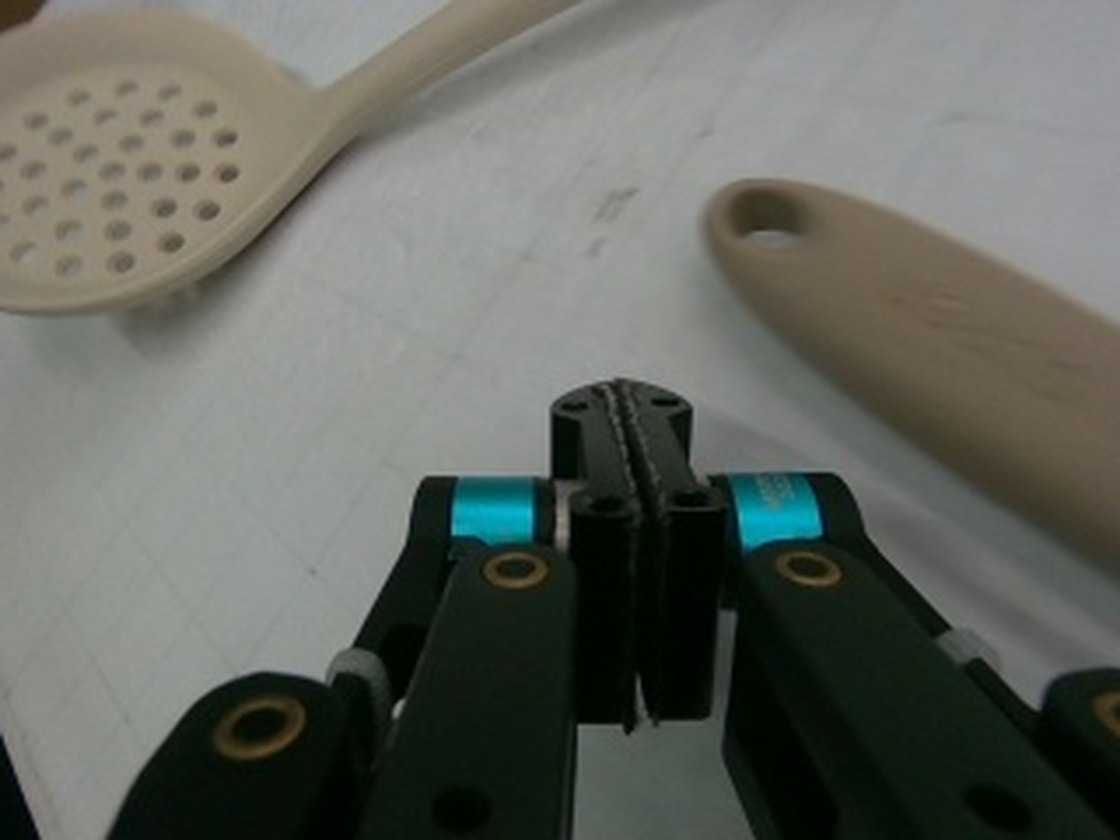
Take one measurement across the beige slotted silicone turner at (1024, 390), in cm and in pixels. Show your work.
Real size ~ 2.6 cm
Edge pixels: (970, 474), (1077, 310)
Apparent size = sqrt((1077 - 970)**2 + (474 - 310)**2) = 196 px
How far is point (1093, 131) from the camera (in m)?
0.104
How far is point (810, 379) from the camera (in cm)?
10.9
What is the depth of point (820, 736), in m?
0.054
